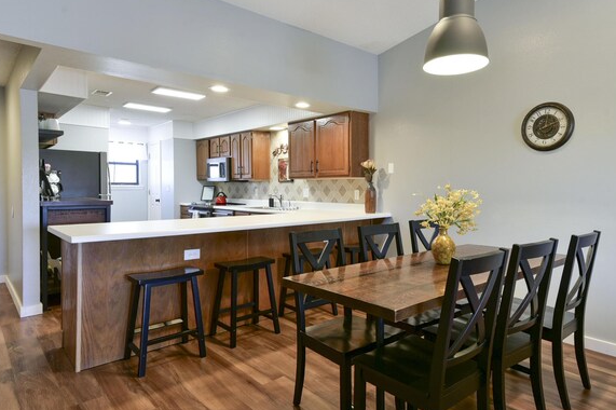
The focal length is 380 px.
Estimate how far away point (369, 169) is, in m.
4.410
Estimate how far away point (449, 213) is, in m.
2.256
